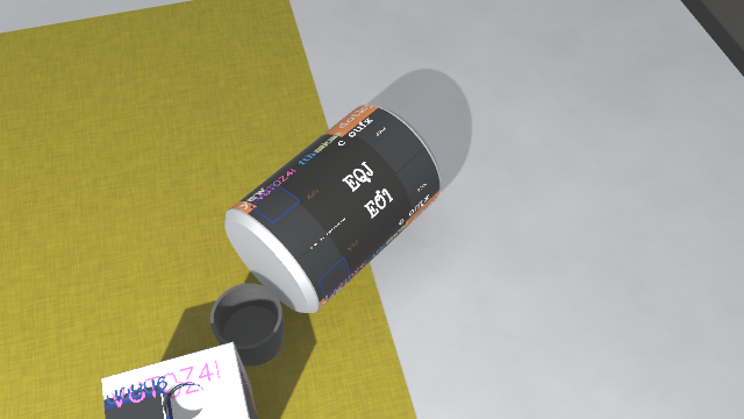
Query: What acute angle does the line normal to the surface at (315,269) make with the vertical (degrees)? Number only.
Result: 55
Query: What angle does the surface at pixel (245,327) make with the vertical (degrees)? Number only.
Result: 90
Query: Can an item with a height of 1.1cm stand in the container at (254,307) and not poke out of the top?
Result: yes
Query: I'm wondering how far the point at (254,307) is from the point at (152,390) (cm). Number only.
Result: 9.0
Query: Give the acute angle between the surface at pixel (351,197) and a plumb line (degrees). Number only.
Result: 61
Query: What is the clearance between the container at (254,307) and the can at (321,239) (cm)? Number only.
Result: 0.5
